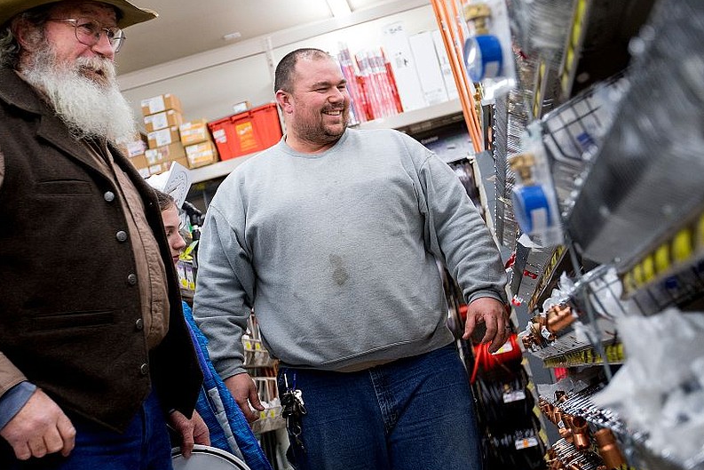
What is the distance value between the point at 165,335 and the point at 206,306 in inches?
20.7

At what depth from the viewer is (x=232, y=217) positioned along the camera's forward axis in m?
2.53

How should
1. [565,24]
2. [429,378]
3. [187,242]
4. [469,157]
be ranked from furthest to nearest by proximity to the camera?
[469,157], [187,242], [429,378], [565,24]

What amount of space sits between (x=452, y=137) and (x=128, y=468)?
14.2 ft

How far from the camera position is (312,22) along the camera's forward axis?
6.28 m

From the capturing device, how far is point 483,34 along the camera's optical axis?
1282 mm

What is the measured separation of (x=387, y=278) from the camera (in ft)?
7.50

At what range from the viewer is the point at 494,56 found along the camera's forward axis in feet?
4.00

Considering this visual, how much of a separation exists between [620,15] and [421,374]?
1.30 meters

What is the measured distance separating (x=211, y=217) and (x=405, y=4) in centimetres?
413

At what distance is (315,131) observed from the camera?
258 cm

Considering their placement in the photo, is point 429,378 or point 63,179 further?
point 429,378

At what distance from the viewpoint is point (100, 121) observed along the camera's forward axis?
6.57 ft

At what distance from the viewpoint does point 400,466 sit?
2234mm

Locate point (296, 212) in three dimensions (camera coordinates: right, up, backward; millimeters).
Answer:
(-162, 65, -2395)

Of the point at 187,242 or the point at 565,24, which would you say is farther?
the point at 187,242

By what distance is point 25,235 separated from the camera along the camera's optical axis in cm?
168

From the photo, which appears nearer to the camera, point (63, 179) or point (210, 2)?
point (63, 179)

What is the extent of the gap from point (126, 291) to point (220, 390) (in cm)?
102

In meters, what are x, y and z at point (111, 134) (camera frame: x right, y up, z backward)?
(-0.61, 0.25, -2.05)

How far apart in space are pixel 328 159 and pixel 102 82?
728mm

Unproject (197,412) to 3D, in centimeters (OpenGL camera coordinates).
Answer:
(-45, -52, -236)

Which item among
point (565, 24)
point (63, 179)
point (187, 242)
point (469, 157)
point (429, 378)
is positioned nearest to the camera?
point (565, 24)
